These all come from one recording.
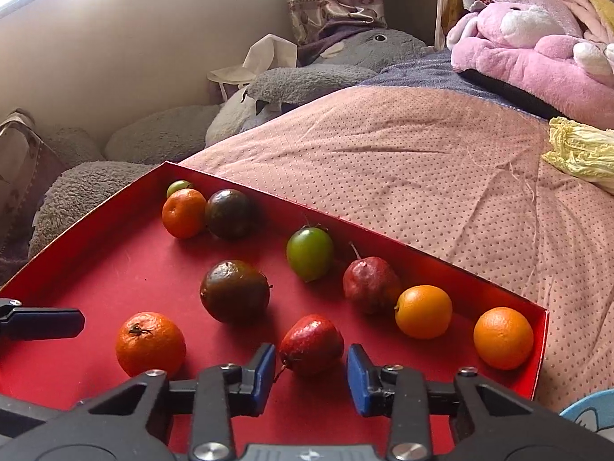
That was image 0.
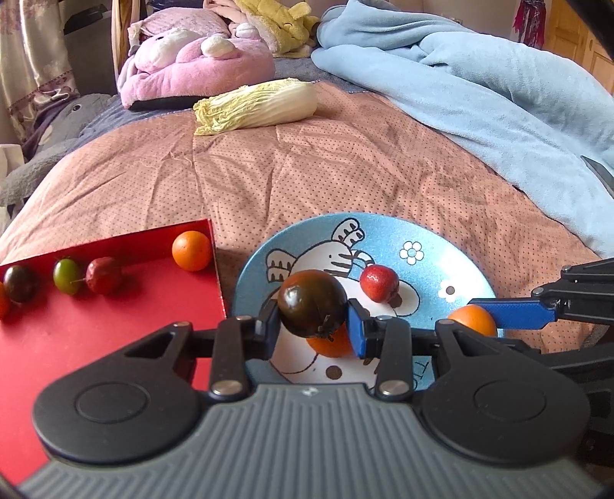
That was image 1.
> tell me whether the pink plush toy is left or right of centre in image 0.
right
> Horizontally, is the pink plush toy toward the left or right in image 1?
left
